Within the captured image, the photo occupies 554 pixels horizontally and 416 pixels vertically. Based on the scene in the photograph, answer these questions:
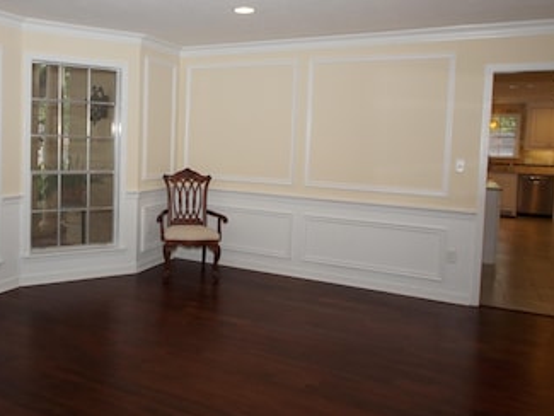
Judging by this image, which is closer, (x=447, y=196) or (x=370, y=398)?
(x=370, y=398)

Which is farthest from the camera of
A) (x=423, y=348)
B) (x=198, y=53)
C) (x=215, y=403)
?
(x=198, y=53)

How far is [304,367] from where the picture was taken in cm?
327

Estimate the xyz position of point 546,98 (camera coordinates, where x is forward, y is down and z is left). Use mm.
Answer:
(10142, -2095, -4858)

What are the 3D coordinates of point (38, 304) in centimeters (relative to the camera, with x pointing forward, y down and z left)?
(386, 81, 199)

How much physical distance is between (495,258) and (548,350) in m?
2.72

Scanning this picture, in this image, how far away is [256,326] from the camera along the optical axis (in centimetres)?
386

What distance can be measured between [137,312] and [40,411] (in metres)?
1.47

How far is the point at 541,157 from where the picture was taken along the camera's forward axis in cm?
1068

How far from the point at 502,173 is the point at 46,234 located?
9033mm

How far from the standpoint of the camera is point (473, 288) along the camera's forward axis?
188 inches

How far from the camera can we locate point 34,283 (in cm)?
432

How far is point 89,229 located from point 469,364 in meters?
3.38

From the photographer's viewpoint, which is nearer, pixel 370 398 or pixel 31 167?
pixel 370 398

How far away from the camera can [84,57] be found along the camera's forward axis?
14.2 feet

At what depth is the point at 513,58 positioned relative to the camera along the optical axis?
4502mm

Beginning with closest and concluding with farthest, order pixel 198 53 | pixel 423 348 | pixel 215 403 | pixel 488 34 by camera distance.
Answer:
pixel 215 403
pixel 423 348
pixel 488 34
pixel 198 53

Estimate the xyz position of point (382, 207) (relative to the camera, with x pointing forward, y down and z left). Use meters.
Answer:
(4.96, -0.02, -0.95)

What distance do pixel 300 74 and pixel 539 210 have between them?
7255 millimetres

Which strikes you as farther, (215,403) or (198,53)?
(198,53)

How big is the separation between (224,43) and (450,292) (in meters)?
3.24

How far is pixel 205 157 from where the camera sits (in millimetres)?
5482

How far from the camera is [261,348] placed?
11.4 feet
